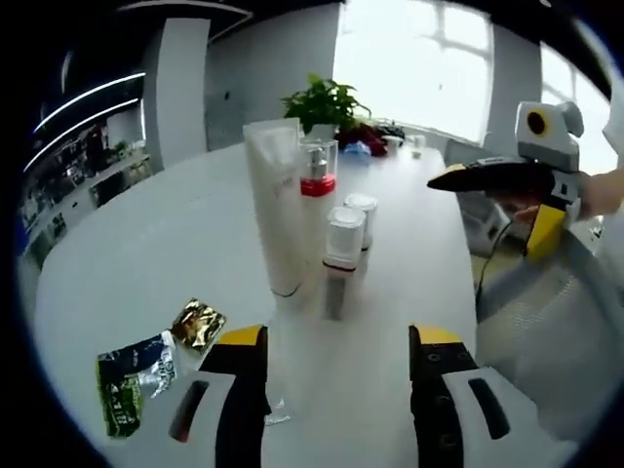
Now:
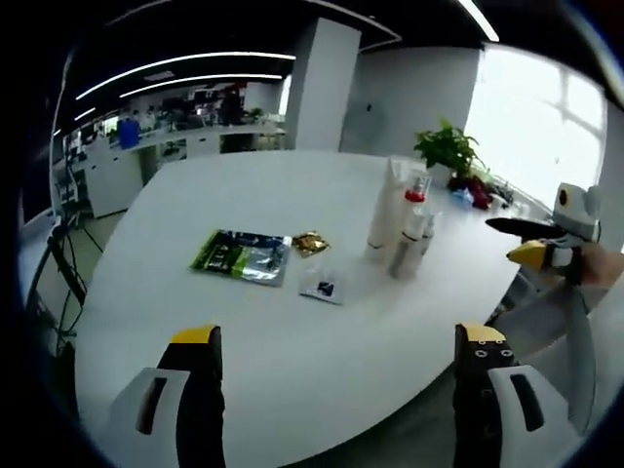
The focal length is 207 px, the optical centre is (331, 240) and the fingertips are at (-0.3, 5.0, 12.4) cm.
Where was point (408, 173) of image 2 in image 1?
[292, 147]
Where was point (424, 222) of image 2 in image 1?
[359, 234]
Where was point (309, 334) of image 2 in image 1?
out of view
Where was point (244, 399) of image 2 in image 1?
out of view
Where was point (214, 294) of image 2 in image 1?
out of view
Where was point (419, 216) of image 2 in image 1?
[347, 228]
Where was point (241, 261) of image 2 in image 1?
[138, 405]
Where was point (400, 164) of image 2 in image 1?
[272, 137]
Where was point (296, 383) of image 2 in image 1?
out of view
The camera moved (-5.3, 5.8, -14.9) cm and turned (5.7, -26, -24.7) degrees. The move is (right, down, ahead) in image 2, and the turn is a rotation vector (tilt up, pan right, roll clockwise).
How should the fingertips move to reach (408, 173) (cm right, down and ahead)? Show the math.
Match in image 1: (292, 147)
Lens distortion: too large to triangulate
Depth by eye: about 29.2 cm
Right of the camera: about 11.8 cm
Down from the camera: about -10.3 cm
From the fingertips = (right, down, depth) - fingertips = (11.8, -10.3, 29.2) - (-0.3, 5.0, 12.4) = (12.1, -15.3, 16.8) cm
Would closing now pinch that exact spot? no
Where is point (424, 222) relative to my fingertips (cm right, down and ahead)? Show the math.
Match in image 1: (359, 234)
Lens distortion: small
With the camera's turn undone = (359, 234) rotated by (-5.7, 26, 24.7) degrees = (461, 293)
Shift in y = 293 - 222 = 71 px
Pixels from centre = 293 - 240 = 53 px
Depth = (focal length * move down - pixels from centre * move ahead) / shift = (207 * 5.8 - 53 * (-14.9)) / 71 = (1200.6 - (-789.7)) / 71 = 1990.3 / 71 = 28.0 cm
Right of the camera: about 13.6 cm
Down from the camera: about -2.5 cm
From the fingertips = (right, down, depth) - fingertips = (13.6, -2.5, 28.0) - (-0.3, 5.0, 12.4) = (13.9, -7.5, 15.6) cm
Would closing now pinch that exact spot? no
